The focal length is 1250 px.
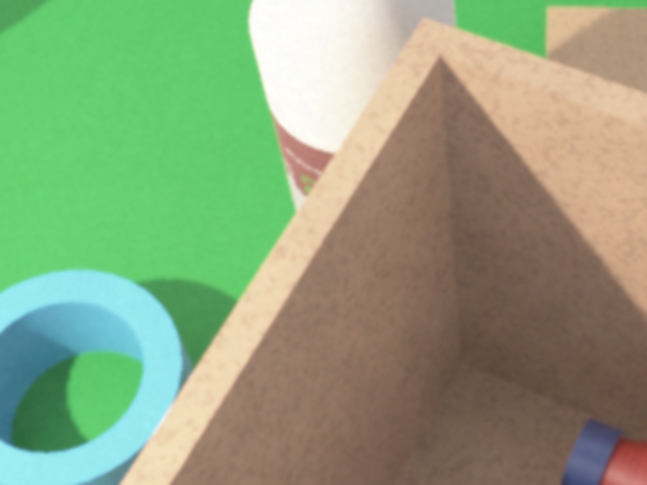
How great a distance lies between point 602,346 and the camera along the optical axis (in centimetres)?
51.0

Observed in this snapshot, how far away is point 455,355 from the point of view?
575 mm

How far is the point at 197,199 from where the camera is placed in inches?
26.36

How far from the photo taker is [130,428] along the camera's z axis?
0.546 metres

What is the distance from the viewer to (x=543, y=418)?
0.570 m

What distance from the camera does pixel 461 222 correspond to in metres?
0.488

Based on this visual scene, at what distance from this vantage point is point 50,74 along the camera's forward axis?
730 mm

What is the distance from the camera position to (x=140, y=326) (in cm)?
57.4
